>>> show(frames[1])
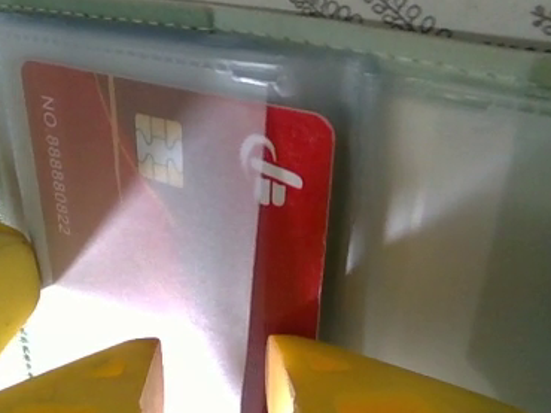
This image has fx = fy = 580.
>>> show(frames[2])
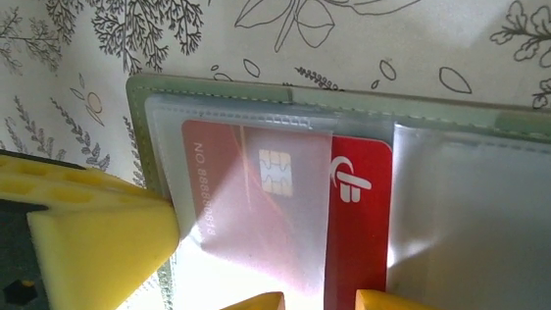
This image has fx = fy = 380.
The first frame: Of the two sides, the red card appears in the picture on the left.
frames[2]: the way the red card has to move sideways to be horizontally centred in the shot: left.
